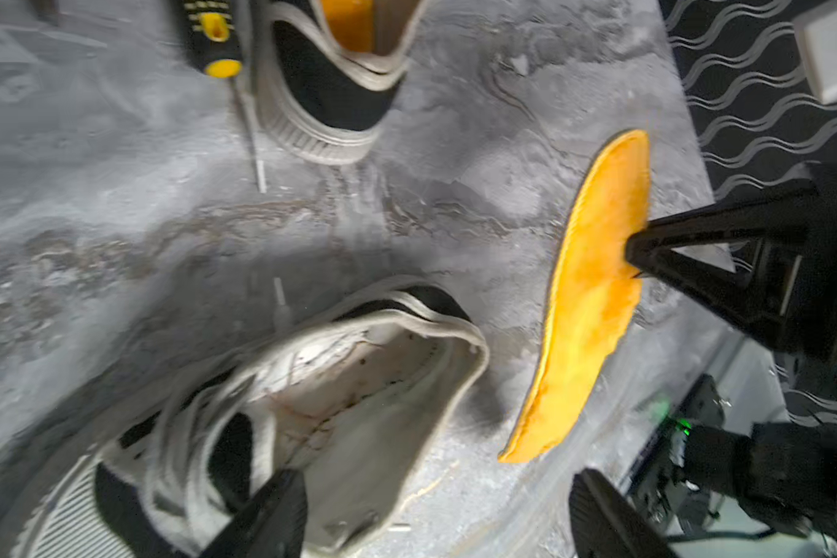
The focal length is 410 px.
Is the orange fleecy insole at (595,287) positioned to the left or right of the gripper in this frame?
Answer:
Right.
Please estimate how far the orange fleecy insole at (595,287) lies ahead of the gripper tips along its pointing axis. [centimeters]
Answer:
14.1 cm.
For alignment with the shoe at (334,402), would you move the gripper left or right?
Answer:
Left.
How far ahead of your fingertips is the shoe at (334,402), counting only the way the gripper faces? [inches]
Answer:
4.8 in.
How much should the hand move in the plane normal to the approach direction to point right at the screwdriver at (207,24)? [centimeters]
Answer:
Left: 12.2 cm, up: 9.4 cm.
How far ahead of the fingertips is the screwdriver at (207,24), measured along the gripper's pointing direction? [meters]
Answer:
0.183 m.
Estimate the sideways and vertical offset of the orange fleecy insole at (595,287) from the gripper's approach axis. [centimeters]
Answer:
Right: 8.8 cm, down: 3.0 cm.
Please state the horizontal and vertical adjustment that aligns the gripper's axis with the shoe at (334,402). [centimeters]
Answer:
Left: 6.4 cm, down: 9.2 cm.
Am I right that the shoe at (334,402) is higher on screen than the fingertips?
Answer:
Yes.
